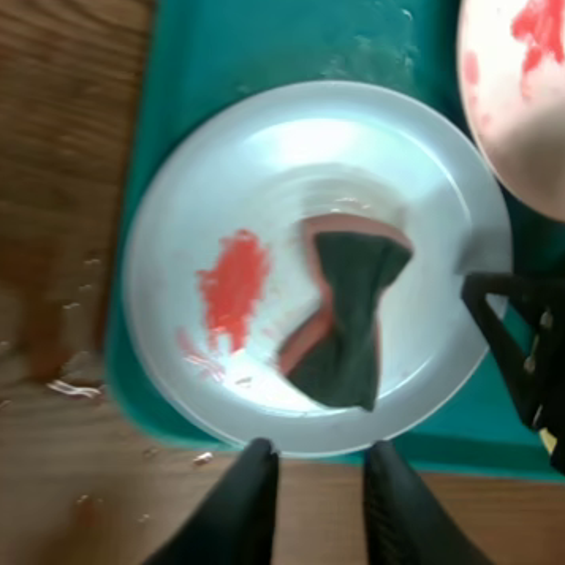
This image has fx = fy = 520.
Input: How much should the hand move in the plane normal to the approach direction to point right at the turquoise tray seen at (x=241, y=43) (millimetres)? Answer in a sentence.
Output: It's 34 mm to the left and 67 mm up in the gripper's frame.
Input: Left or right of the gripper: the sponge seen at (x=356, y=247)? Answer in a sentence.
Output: The answer is right.
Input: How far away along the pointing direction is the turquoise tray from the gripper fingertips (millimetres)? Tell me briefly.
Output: 174 mm ahead.
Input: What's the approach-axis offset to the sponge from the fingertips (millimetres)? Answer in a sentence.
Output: That'd be 148 mm.
